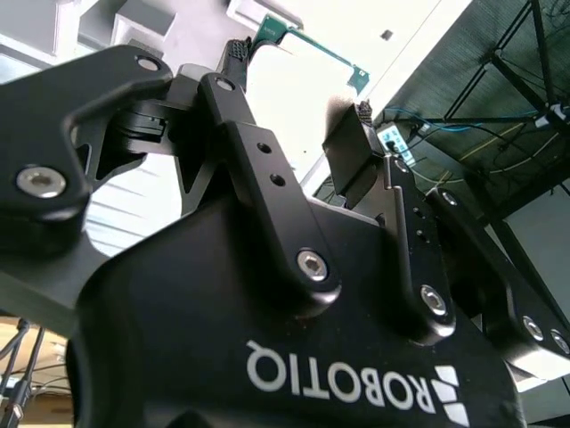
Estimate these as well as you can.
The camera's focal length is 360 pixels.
In this picture, how far from the camera is the spot at (219, 163)? 94 mm.
How far into the scene is the spot at (373, 369), counting from the camera? 70 mm.
Judging by depth only, is the spot at (470, 139) nearer to the viewer than the spot at (59, 141)? No.
